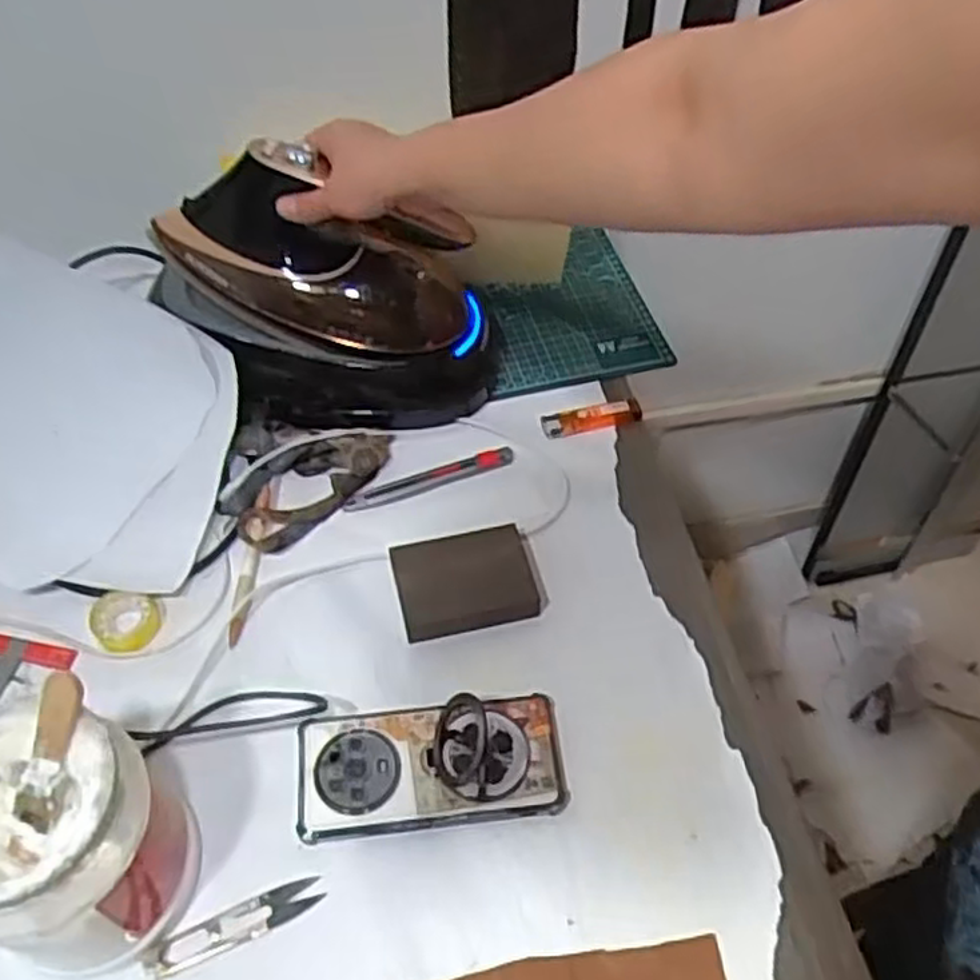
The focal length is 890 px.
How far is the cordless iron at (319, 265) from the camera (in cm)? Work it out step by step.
Opposite edges: (184, 200), (465, 330)
Real span across the view ≈ 26.0 cm
Span in the image = √((465 - 184)² + (330 - 200)²) = 310 px
Depth = focal length · real span / span in the image = 890 · 26.0 / 310 = 74.6 cm
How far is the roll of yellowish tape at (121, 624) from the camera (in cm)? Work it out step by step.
Opposite edges: (88, 622), (163, 622)
Real span across the view ≈ 5.6 cm
Span in the image = 163 - 88 = 75 px
Depth = focal length · real span / span in the image = 890 · 5.6 / 75 = 66.5 cm
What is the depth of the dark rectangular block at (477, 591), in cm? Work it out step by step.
Opposite edges: (397, 597), (535, 567)
Real span across the view ≈ 10.7 cm
Span in the image = √((535 - 397)² + (597 - 567)²) = 141 px
Depth = focal length · real span / span in the image = 890 · 10.7 / 141 = 67.5 cm
